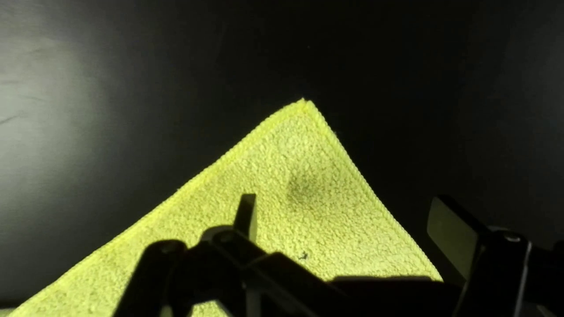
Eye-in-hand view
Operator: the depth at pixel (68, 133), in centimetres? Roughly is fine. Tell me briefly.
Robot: I'd estimate 18 centimetres.
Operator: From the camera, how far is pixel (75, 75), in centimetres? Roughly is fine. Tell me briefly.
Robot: That's 17 centimetres.
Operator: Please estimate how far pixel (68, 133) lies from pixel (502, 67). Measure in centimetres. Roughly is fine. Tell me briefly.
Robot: roughly 24 centimetres
